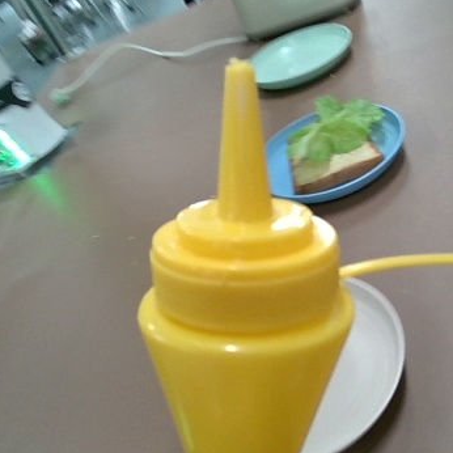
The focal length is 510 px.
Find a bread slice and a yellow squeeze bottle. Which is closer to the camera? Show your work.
Bread slice: pixel (312, 176), depth ~ 61.3 cm
Yellow squeeze bottle: pixel (245, 314), depth ~ 9.3 cm
Compare the depths: 9.3 < 61.3
Closer to the camera: yellow squeeze bottle
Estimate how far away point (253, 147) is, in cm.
9.3
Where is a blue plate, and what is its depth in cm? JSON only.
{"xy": [388, 134], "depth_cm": 62.2}
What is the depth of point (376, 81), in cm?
76.5
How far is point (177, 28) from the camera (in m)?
1.35
